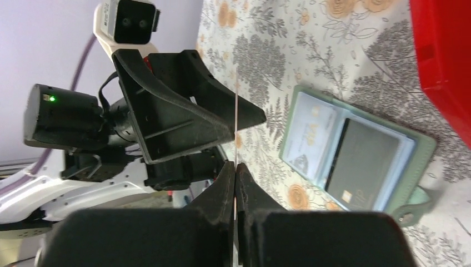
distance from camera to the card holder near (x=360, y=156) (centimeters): 22.1
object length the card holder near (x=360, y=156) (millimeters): 153
